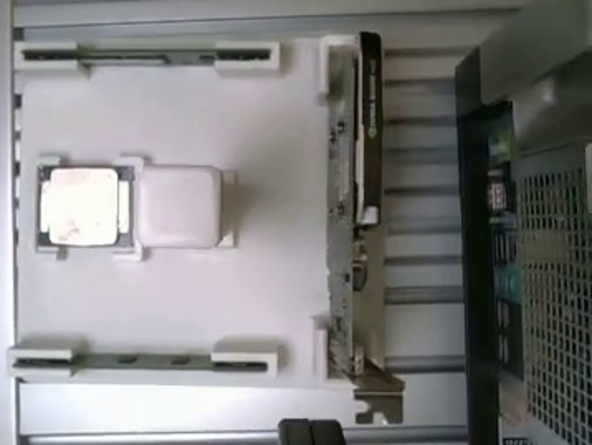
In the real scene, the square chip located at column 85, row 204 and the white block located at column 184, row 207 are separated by fifteen centimetres, point to point.
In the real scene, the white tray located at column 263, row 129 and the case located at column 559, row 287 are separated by seventeen centimetres, point to point.
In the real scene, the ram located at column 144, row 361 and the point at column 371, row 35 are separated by twenty-one centimetres, point to point.
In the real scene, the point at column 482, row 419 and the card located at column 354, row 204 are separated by fifteen centimetres, point to point.
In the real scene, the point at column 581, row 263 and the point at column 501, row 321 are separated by ten centimetres, point to point.
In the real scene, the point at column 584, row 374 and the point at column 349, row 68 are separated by sixteen centimetres, point to point.
